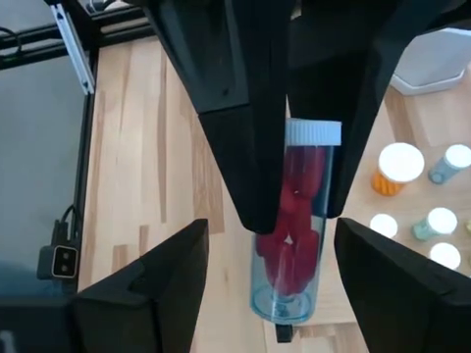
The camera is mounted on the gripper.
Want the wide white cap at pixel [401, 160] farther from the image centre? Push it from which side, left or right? Left.
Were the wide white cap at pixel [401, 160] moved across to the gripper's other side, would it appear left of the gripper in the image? Yes.
